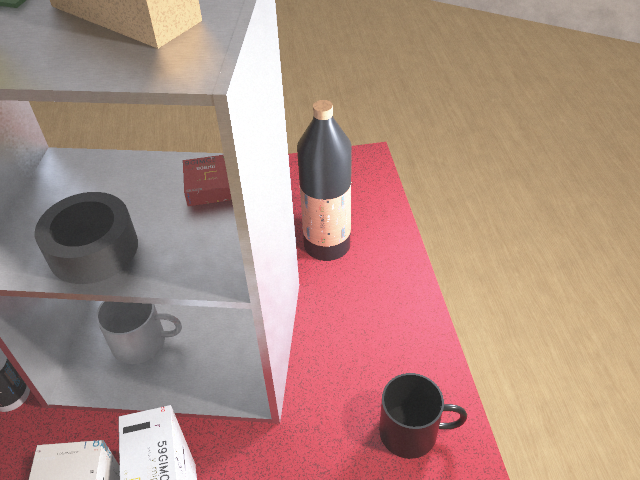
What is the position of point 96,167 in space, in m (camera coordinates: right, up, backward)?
(-0.318, 0.103, -0.911)

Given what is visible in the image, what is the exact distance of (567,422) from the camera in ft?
5.577

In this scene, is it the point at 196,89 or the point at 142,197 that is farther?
the point at 142,197

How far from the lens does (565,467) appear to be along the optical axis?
161.8cm

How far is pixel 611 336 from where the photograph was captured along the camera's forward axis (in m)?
1.878

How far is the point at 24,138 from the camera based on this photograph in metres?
0.879

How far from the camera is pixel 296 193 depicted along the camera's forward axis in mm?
1296

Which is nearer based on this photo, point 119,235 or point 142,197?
point 119,235

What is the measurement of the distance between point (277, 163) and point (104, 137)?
1978mm

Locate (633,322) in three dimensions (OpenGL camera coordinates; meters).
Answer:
(0.936, -0.246, -1.909)

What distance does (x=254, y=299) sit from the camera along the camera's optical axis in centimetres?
73.2

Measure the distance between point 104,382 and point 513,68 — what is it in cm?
240.7

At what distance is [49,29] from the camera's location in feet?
2.000

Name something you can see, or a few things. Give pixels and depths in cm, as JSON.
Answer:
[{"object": "bottle", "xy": [325, 185], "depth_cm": 103.3}]

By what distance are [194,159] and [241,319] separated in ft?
1.036

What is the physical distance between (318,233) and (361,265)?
10.5cm

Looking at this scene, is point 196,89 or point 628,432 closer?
point 196,89

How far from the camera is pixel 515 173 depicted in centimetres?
237.1
